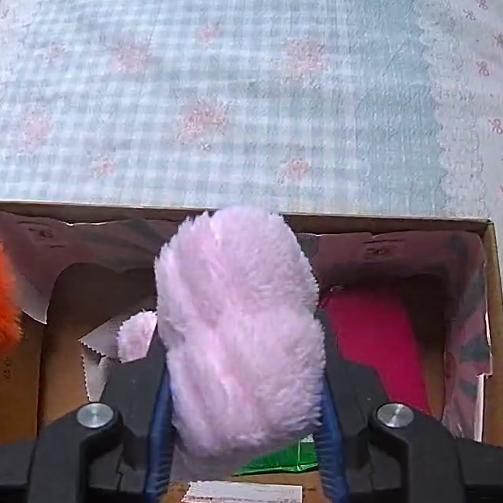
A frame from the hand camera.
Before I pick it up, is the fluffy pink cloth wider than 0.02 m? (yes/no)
yes
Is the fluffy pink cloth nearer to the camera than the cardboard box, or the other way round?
the fluffy pink cloth
